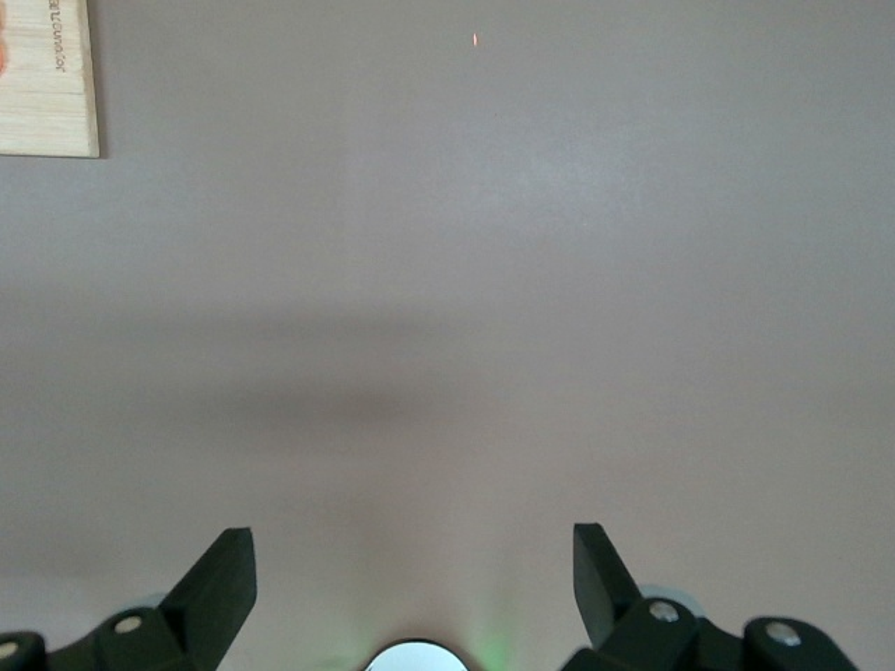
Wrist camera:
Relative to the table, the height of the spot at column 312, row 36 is zero centimetres.
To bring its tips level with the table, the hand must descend forty-eight centimetres.
